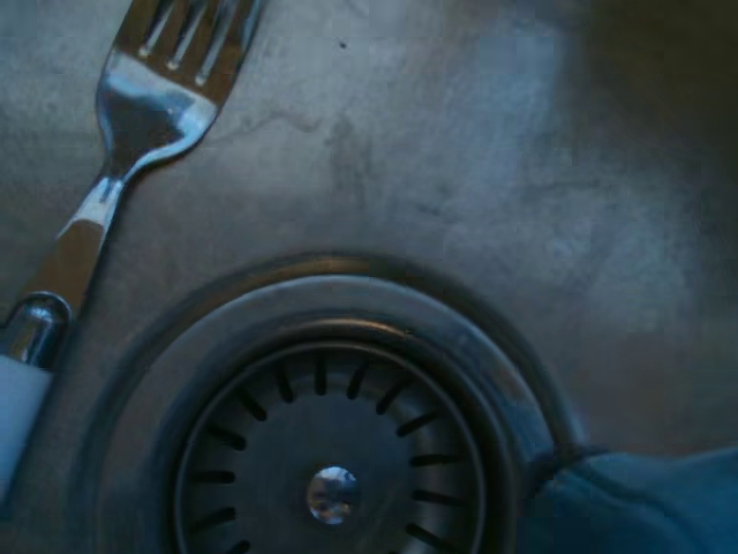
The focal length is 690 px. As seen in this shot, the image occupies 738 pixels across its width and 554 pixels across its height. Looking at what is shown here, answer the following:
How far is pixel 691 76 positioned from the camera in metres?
0.212

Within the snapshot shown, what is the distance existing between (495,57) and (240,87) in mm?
73

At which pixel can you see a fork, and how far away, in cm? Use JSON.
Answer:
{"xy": [150, 92], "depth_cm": 18.9}

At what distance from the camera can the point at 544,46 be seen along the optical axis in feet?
0.670

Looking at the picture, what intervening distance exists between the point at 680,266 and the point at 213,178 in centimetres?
13.8

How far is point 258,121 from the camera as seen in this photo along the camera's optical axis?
0.190m

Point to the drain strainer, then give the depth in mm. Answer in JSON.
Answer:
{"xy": [328, 461], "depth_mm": 190}

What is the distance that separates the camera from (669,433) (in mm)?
201

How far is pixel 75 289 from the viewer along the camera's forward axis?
0.607ft

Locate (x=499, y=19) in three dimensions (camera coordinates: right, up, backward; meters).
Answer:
(0.035, 0.076, -0.203)

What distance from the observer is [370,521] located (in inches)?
7.47

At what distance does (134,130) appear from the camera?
18.8 cm

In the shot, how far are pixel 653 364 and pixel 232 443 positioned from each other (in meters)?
0.122

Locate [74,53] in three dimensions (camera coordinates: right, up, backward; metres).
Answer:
(-0.084, 0.063, -0.192)

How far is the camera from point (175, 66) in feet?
0.623

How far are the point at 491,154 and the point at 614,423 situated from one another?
3.32 inches
